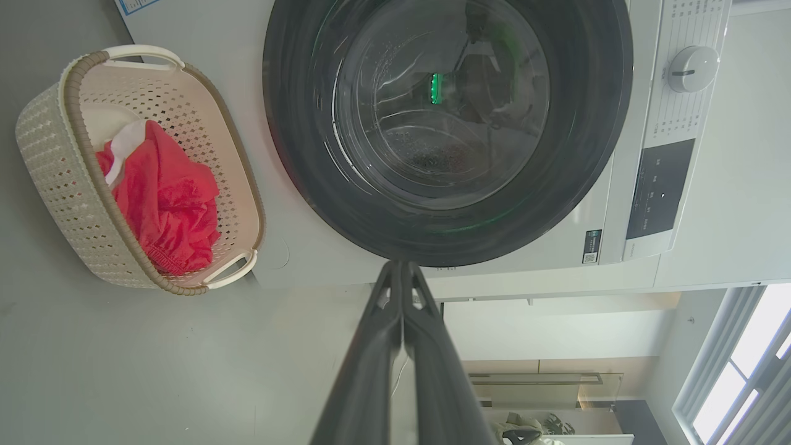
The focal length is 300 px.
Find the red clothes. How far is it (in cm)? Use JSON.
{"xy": [167, 198], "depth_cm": 36.6}
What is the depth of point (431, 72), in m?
0.40
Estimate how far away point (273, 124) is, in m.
0.40
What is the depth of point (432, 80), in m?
0.40
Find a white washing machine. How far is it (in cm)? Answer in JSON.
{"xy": [624, 217], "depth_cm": 42.1}
